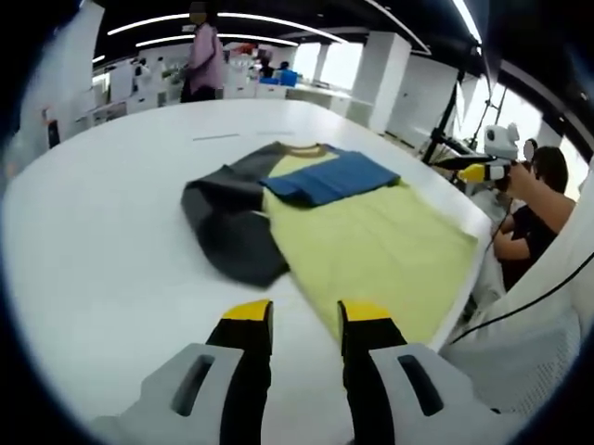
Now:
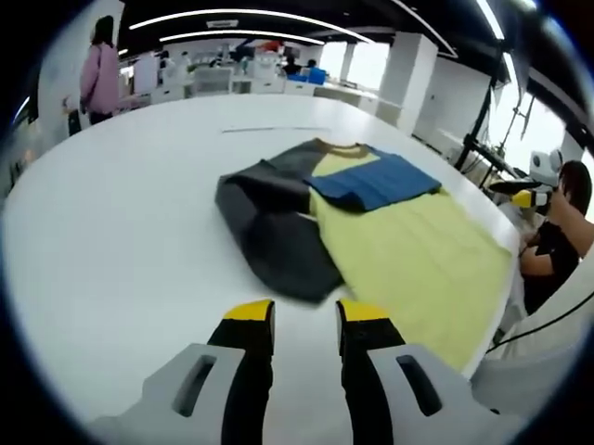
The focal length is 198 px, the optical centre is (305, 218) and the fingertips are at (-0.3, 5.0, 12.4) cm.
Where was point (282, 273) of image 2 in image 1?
[235, 263]
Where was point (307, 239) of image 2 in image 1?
[258, 233]
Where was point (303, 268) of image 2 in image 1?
[253, 258]
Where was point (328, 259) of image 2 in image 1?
[276, 249]
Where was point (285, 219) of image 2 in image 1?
[239, 217]
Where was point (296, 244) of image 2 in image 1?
[248, 238]
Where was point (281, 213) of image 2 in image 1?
[236, 212]
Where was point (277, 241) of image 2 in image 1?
[232, 236]
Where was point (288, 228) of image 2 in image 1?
[241, 224]
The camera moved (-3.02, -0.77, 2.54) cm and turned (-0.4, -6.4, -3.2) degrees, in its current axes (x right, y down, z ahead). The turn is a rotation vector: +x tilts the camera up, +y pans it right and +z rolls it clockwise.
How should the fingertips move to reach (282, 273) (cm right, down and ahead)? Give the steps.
In image 1: (235, 263)
Lens distortion: too large to triangulate
Depth: about 15.6 cm
Right of the camera: about -1.8 cm
Down from the camera: about 4.5 cm
From the fingertips = (right, down, depth) - fingertips = (-1.8, 4.5, 15.6) - (-0.3, 5.0, 12.4) = (-1.5, -0.5, 3.2) cm
Between the fingers? no
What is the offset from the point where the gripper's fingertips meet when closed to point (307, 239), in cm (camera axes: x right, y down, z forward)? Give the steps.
In image 1: (258, 233)
Lens distortion: small
Corrected for the turn = (258, 233) rotated by (0.4, 6.4, 3.2) degrees = (280, 229)
Shift in x = 280 - 307 = -27 px
Pixels from centre = 280 - 305 = -25 px
Depth = (focal length * move right - pixels from centre * move ahead) / shift = (198 * (-3.02) - (-25) * 2.54) / (-27) = (-597.96 - (-63.5)) / (-27) = -534.46 / (-27) = 19.8 cm
Right of the camera = (x - centre x) * depth / focal length = (307 - 305) * 19.8 / 198 = 0.2 cm
Down from the camera = (y - centre y) * depth / focal length = (239 - 218) * 19.8 / 198 = 2.1 cm
From the fingertips = (right, down, depth) - fingertips = (0.2, 2.1, 19.8) - (-0.3, 5.0, 12.4) = (0.5, -2.9, 7.4) cm
Between the fingers? no
